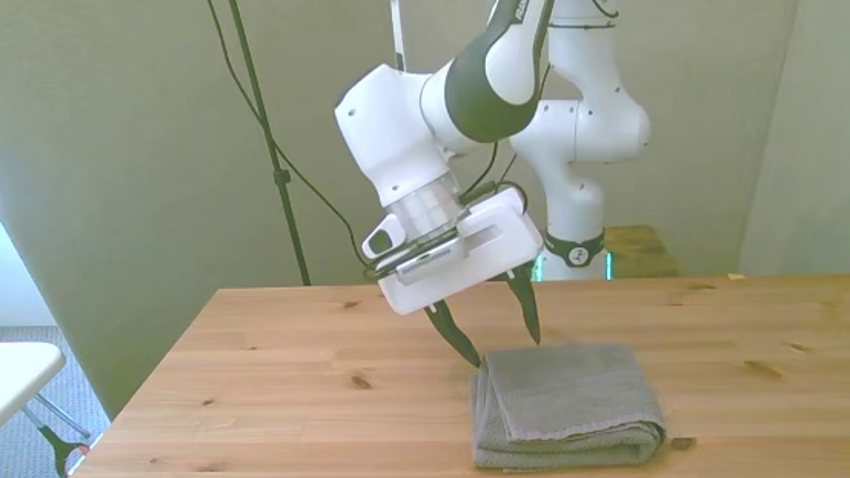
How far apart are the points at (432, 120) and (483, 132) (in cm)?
7.3
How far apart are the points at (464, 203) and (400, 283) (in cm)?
12.6
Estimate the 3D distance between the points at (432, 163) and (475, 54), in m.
0.119
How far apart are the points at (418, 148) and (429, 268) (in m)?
0.136
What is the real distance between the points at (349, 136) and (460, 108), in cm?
12.4
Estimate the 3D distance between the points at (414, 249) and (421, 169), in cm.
9.5
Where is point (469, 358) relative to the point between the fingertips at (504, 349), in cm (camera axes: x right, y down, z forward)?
-4.4, 1.2, 0.5
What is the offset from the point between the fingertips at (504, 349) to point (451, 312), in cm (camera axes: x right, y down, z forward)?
-6.6, -4.5, -0.2
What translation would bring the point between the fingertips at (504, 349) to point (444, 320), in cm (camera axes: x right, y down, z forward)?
-7.3, -3.6, -1.0
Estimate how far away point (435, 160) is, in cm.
66.0
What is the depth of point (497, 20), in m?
0.614
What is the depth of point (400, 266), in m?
0.717
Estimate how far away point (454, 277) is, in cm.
70.2
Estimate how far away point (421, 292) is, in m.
0.721
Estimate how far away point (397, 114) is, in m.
0.628
